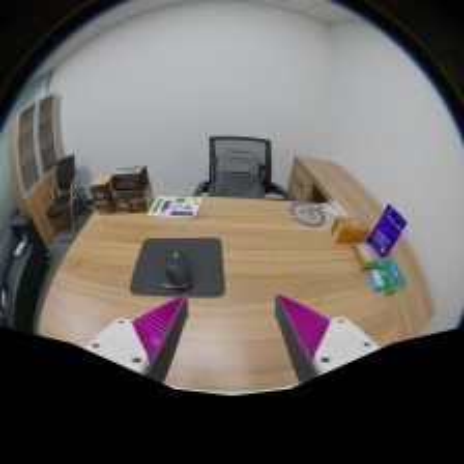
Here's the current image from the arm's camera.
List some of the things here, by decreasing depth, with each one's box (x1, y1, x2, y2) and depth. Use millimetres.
1. wooden cabinet: [288, 157, 329, 203], 1236 mm
2. black office chair: [193, 137, 294, 201], 1066 mm
3. white printed paper: [147, 197, 201, 218], 703 mm
4. brown cardboard box: [112, 182, 153, 213], 614 mm
5. brown cardboard box: [331, 218, 371, 244], 559 mm
6. brown cardboard box: [89, 174, 116, 213], 555 mm
7. black mouse pad: [130, 238, 226, 296], 523 mm
8. small brown package: [350, 242, 379, 269], 508 mm
9. small light blue packet: [369, 269, 383, 290], 448 mm
10. black computer mouse: [164, 253, 193, 290], 442 mm

